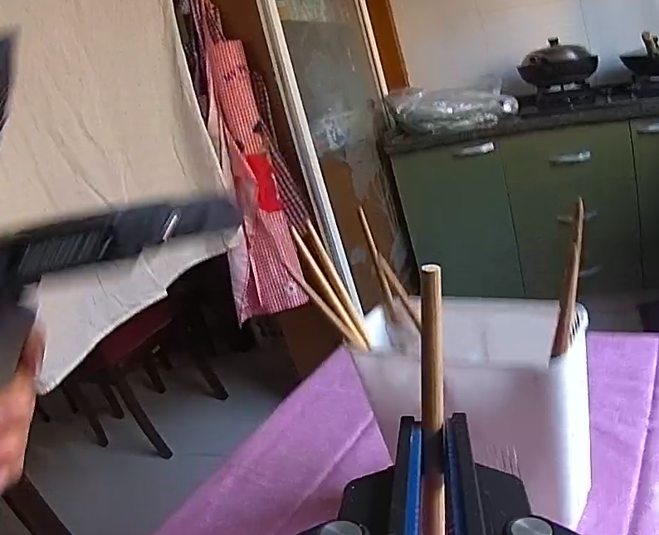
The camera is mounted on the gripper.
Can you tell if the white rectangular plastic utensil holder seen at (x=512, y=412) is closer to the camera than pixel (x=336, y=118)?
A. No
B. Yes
B.
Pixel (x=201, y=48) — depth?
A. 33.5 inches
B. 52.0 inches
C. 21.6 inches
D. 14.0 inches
B.
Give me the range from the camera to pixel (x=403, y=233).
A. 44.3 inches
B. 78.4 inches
B.
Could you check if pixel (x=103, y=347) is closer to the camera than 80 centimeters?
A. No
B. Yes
A.
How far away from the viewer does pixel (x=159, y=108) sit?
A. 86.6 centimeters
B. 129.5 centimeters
B.
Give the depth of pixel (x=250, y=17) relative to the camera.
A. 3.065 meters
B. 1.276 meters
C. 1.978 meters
B.
